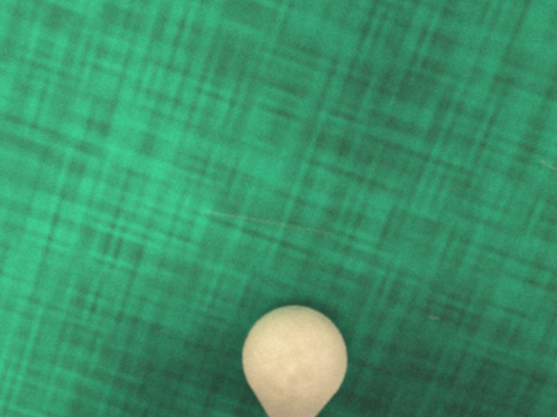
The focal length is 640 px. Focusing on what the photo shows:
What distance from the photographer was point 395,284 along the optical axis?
20.4 centimetres

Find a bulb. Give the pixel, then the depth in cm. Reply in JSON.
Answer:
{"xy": [293, 376], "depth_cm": 17.6}

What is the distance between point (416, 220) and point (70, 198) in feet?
0.36

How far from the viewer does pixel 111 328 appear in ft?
0.68

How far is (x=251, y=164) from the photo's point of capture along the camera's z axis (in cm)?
19.9

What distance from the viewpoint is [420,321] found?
0.21m

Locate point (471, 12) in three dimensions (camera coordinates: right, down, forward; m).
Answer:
(0.056, -0.057, 0.193)

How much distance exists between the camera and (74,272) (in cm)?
20.4

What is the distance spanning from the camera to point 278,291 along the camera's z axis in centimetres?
20.5

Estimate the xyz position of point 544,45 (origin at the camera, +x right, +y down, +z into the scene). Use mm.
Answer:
(78, -48, 195)

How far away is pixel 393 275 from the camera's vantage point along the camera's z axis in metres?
0.20

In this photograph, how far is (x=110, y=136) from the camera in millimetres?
198
